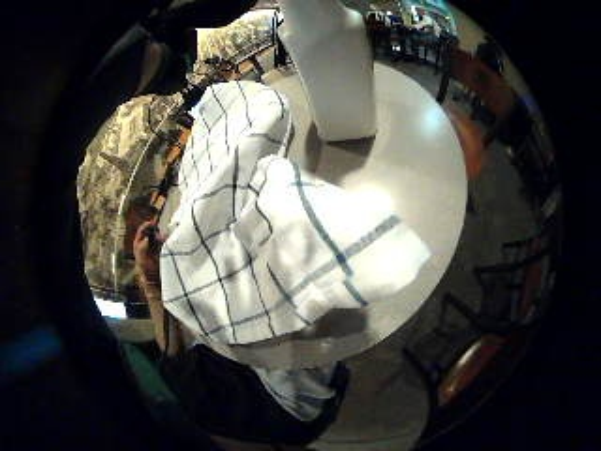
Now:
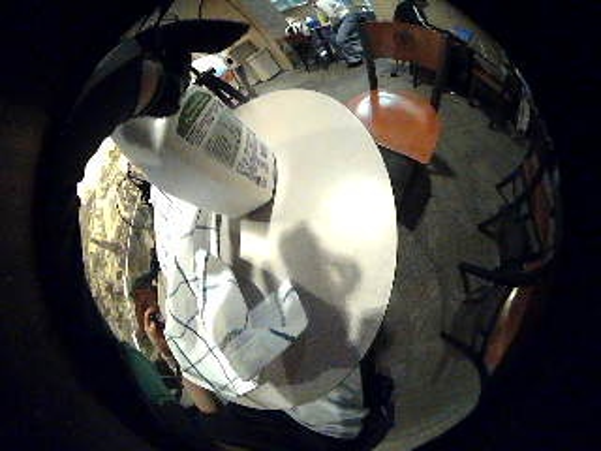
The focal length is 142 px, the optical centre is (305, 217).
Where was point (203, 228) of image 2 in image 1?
[271, 140]
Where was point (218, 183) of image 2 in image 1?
[356, 92]
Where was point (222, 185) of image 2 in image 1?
[357, 96]
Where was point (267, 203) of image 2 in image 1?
[362, 140]
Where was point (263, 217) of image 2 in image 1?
[359, 148]
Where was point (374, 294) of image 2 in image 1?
[446, 245]
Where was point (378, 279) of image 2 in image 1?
[450, 234]
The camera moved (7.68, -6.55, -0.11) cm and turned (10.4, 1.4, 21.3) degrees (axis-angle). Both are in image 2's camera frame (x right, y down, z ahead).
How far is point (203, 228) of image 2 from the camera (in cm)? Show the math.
Same point in image 1: (271, 140)
Lens distortion: too large to triangulate
Depth: about 18.0 cm
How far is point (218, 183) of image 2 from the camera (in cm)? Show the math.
Same point in image 1: (356, 92)
Lens distortion: too large to triangulate
Depth: about 10.8 cm
